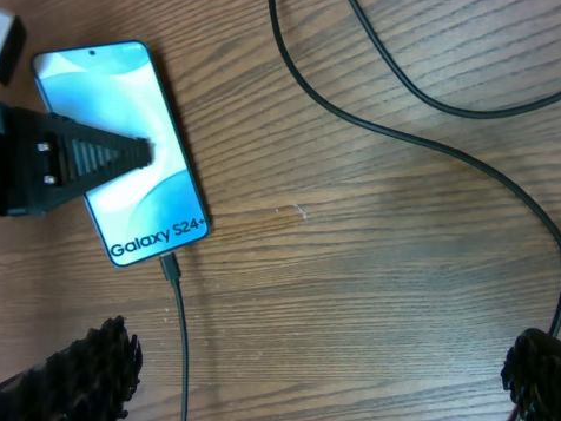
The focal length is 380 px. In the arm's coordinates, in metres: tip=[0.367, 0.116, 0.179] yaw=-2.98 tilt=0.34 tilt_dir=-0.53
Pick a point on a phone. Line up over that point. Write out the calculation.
Phone: at (98, 84)
Where the gripper would land: (402, 202)
Error right in the image ≈ -0.222 m
Error up in the image ≈ 0.081 m
Image right, in the arm's axes = (cos(yaw), sin(yaw)) = (cos(-2.98), sin(-2.98)) = (-0.987, -0.161)
Image up, in the arm's axes = (-sin(yaw), cos(yaw)) = (0.161, -0.987)
Move = error right × image right + error up × image up = -0.222 × (-0.987, -0.161) + 0.081 × (0.161, -0.987) = (0.232, -0.044) m
Goal = tip + move = (0.367, 0.116) + (0.232, -0.044) = (0.599, 0.072) m
Distance to move = √(0.232² + (-0.044)²) = 0.236 m
Already lined up (within 0.02 m)? 0.236 ≥ 0.02, so no
